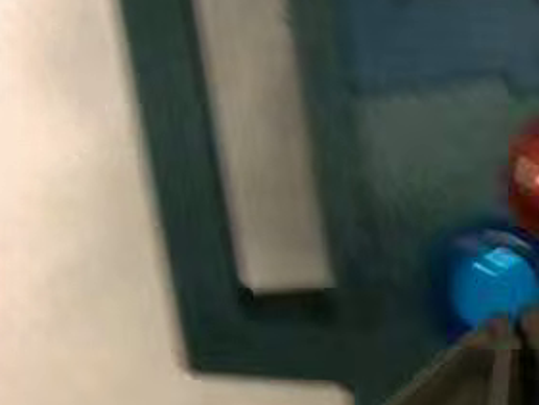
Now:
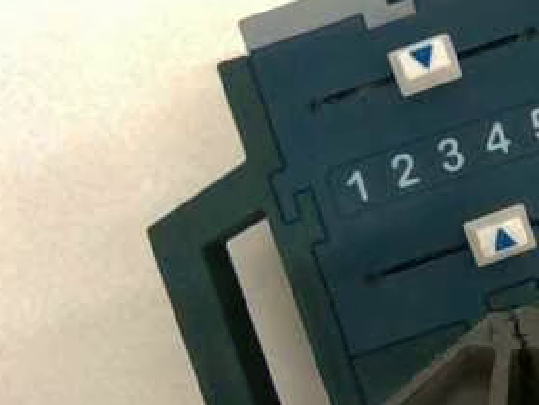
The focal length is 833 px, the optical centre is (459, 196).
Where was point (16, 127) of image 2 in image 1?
out of view
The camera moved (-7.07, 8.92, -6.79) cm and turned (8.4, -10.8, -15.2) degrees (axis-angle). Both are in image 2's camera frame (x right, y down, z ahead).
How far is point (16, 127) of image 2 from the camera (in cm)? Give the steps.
Match in image 1: out of view, so can't triangulate
Depth ≈ 34.7 cm
